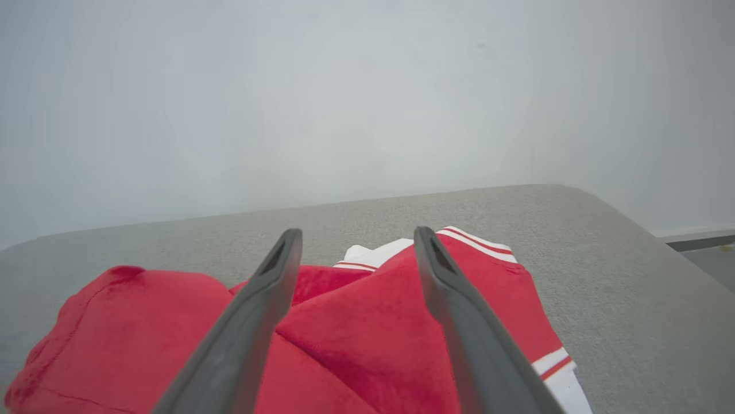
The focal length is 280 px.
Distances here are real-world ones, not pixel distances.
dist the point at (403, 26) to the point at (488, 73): 17.8 cm
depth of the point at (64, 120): 54.7 cm
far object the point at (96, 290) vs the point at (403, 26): the point at (403, 26)
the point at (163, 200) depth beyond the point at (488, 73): 12.4 cm
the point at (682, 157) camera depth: 59.2 cm
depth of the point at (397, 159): 59.9 cm
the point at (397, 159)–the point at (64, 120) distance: 69.5 cm
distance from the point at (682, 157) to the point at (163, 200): 117.8 cm
